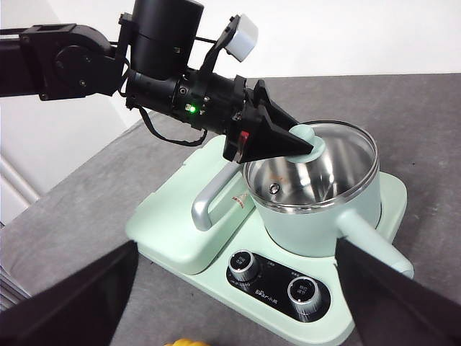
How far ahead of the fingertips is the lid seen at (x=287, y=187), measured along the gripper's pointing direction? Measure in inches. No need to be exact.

10

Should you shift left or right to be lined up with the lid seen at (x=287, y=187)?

right

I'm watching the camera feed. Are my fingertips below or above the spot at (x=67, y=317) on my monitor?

above

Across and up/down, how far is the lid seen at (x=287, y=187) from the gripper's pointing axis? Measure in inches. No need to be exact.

2 to the right, 3 down

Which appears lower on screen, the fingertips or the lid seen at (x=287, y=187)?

the fingertips

